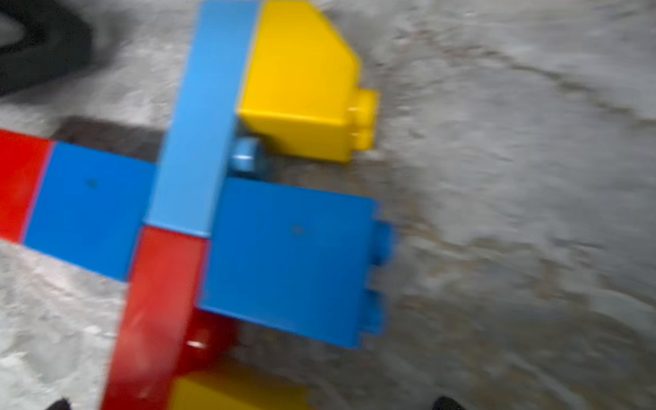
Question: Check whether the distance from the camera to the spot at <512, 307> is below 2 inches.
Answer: No.

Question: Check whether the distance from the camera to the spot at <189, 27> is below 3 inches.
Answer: No.

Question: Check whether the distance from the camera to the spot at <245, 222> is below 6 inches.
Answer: Yes.

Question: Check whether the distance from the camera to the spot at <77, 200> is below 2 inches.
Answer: No.

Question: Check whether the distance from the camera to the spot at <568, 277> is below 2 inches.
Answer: No.

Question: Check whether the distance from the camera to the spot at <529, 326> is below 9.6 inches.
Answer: Yes.

